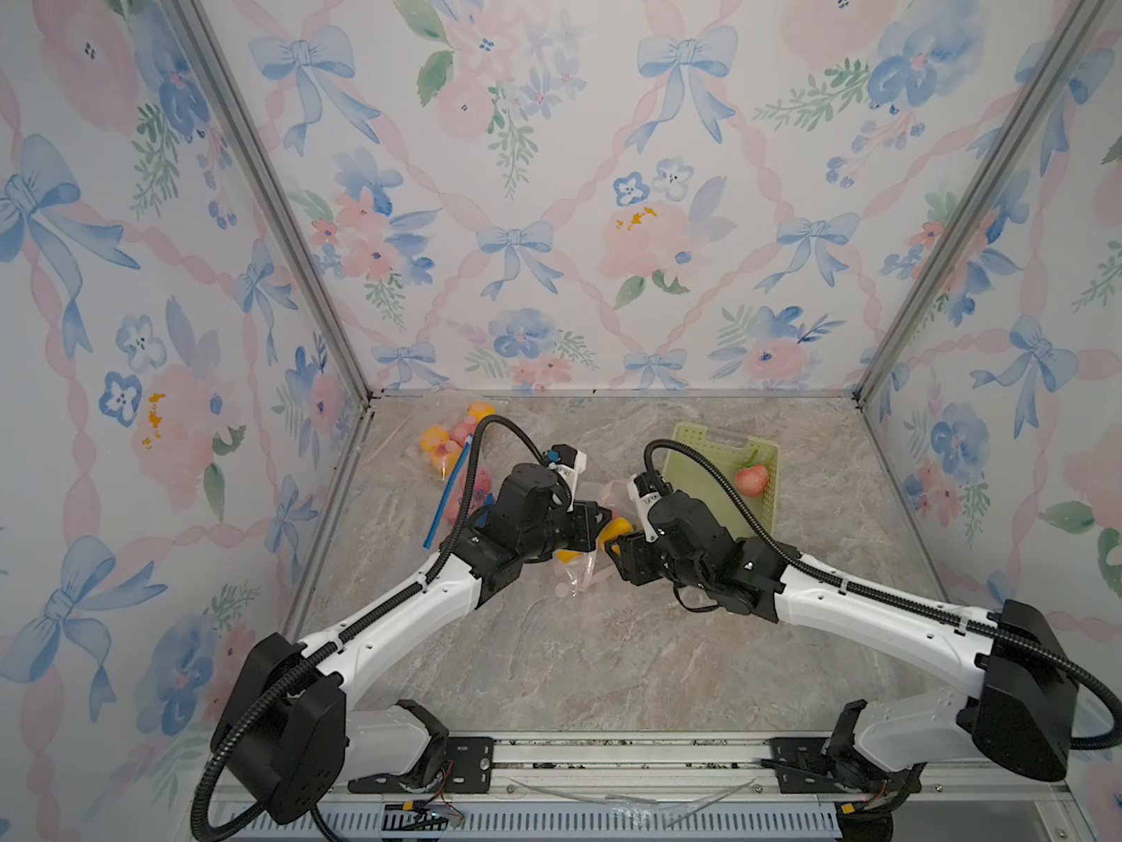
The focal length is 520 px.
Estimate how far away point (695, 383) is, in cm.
125.4
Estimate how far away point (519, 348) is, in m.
1.17
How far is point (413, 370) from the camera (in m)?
1.22
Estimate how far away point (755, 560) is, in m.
0.59
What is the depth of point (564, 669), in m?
0.84
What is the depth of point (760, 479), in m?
1.01
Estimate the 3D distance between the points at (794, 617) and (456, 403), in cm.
87.4
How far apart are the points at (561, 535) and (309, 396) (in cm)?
67.6
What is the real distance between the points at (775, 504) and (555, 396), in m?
0.55
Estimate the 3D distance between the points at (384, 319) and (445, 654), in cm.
68.6
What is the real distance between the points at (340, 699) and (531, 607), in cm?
50.8
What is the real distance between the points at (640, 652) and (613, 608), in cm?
8.5
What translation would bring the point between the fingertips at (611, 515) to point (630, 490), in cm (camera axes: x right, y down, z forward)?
2.4, -4.3, -7.1
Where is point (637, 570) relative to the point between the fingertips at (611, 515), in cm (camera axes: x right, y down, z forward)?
3.0, 6.0, -10.5
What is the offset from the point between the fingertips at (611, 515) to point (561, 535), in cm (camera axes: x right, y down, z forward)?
-7.1, 1.2, -10.8
